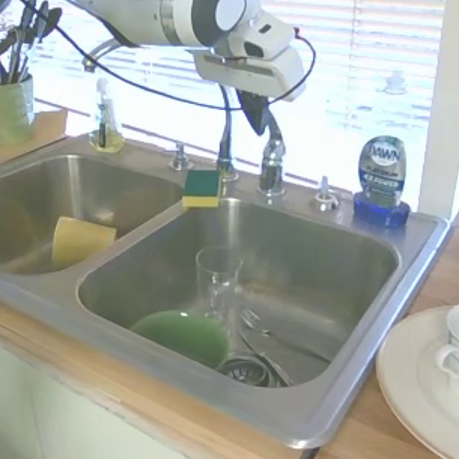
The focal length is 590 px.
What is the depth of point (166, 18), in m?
0.73
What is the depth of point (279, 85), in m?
0.85
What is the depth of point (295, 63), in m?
0.83
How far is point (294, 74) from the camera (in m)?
0.83
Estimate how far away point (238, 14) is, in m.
0.75
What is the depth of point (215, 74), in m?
0.94
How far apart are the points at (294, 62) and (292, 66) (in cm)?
0.7
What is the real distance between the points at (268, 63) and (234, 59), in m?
0.07
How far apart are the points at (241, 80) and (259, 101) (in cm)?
4.4
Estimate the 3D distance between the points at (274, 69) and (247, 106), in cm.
13.5
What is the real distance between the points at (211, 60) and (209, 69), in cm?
1.8
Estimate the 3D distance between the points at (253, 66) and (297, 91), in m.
0.07
